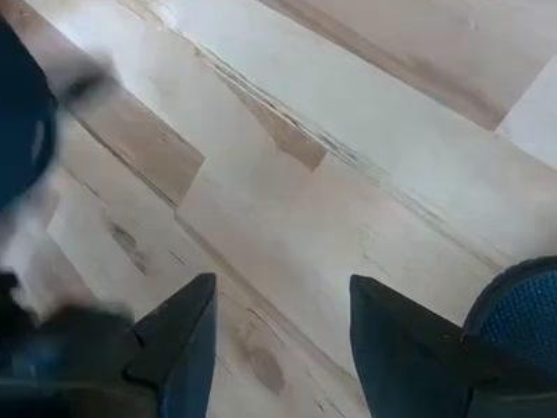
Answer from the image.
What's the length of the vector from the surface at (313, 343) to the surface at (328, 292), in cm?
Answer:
2.8
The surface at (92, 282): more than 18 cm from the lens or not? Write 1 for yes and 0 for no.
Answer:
1
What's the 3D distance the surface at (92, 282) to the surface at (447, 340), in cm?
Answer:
29.3
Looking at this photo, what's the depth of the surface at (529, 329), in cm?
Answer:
14.9
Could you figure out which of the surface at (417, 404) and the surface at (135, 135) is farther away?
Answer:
surface at (135, 135)
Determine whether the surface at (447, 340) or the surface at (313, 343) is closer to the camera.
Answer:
surface at (447, 340)
